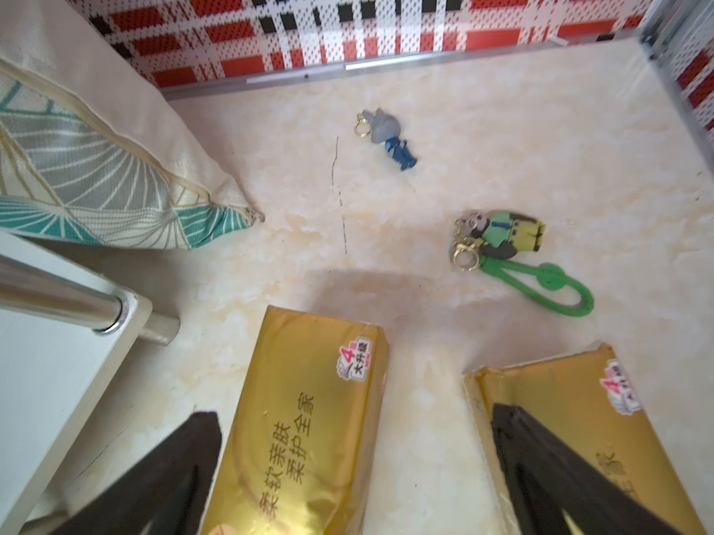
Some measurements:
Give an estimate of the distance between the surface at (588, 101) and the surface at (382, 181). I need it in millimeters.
about 246 millimeters

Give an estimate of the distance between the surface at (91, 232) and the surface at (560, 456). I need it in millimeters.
about 334 millimeters

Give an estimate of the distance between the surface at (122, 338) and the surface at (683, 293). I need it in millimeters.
about 451 millimeters

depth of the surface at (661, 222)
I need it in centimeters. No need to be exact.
about 27 centimeters

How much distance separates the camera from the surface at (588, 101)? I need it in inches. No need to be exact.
about 13 inches

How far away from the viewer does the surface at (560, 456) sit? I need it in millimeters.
about 70 millimeters

